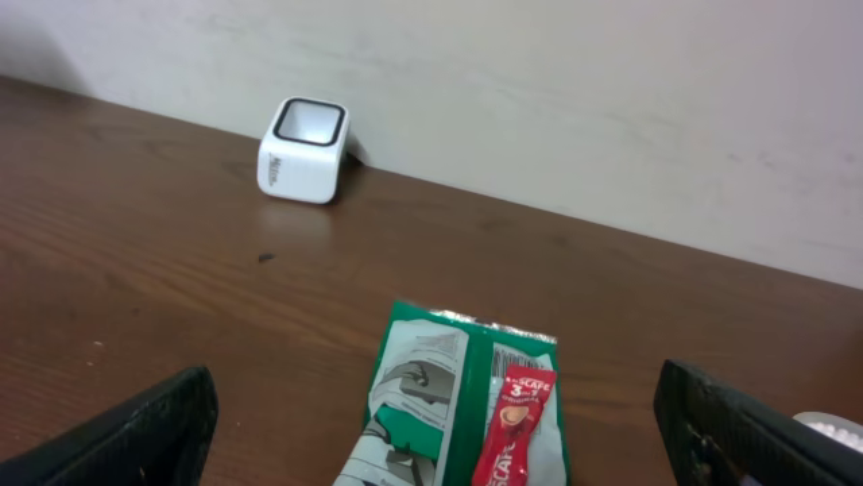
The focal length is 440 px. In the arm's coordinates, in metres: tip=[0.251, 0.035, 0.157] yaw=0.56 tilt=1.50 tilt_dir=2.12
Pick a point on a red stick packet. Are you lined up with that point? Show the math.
Red stick packet: pixel (502, 466)
Spot straight below the gripper: below the image
Gap right in the image ≈ 0.061 m
Gap up in the image ≈ 0.079 m
Image right, in the arm's axes = (cos(yaw), sin(yaw)) = (cos(0.56), sin(0.56)) = (0.847, 0.531)
Image up, in the arm's axes = (-sin(yaw), cos(yaw)) = (-0.531, 0.847)
Move = gap right × image right + gap up × image up = 0.061 × (0.847, 0.531) + 0.079 × (-0.531, 0.847) = (0.010, 0.099) m
Target = tip + move = (0.251, 0.035) + (0.010, 0.099) = (0.261, 0.134) m
Length of the move = √(0.010² + 0.099²) = 0.100 m
Lined up (within 0.02 m)? 0.100 ≥ 0.02, so no
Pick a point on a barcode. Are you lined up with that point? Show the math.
Barcode: pixel (504, 358)
Spot straight below the gripper: below the image
Gap right in the image ≈ 0.081 m
Gap up in the image ≈ 0.176 m
Image right, in the arm's axes = (cos(yaw), sin(yaw)) = (cos(0.56), sin(0.56)) = (0.847, 0.531)
Image up, in the arm's axes = (-sin(yaw), cos(yaw)) = (-0.531, 0.847)
Move = gap right × image right + gap up × image up = 0.081 × (0.847, 0.531) + 0.176 × (-0.531, 0.847) = (-0.025, 0.192) m
Target = tip + move = (0.251, 0.035) + (-0.025, 0.192) = (0.226, 0.227) m
Length of the move = √((-0.025)² + 0.192²) = 0.194 m
Lined up (within 0.02 m)? 0.194 ≥ 0.02, so no
